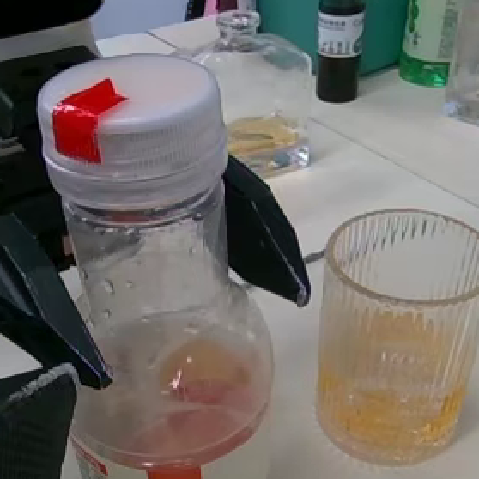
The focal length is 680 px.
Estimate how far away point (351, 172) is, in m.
0.506
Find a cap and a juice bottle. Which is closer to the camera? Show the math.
Cap: pixel (133, 131), depth ~ 12.7 cm
Juice bottle: pixel (170, 443), depth ~ 17.3 cm
Depths: 12.7 < 17.3
Closer: cap
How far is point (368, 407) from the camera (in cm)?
28.5
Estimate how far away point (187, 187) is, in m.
0.139
